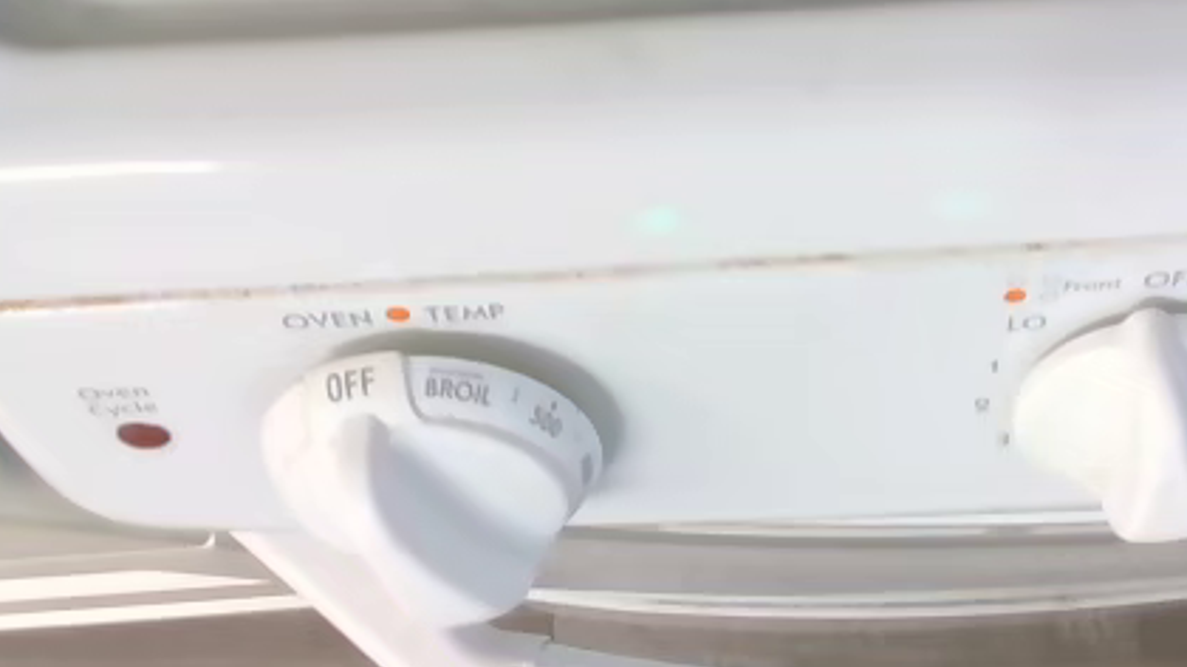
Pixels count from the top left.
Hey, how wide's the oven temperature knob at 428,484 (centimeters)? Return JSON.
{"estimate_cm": 3.8}
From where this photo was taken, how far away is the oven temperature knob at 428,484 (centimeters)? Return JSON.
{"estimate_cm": 29.2}
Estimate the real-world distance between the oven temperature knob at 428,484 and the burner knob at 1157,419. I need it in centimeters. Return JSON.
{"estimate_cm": 12.5}
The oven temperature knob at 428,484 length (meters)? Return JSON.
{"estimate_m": 0.054}
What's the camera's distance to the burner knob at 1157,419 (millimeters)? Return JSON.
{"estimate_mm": 289}
